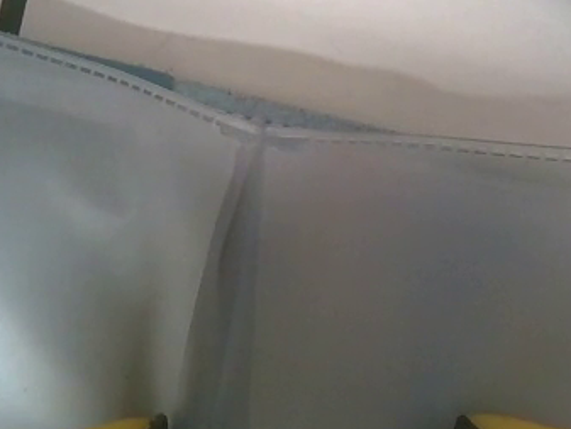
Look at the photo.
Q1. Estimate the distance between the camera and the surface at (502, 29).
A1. ~0.092 meters

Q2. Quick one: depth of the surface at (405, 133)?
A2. ~0.095 meters

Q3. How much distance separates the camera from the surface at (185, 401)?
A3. ~0.090 meters

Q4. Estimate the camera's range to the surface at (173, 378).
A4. ~0.090 meters

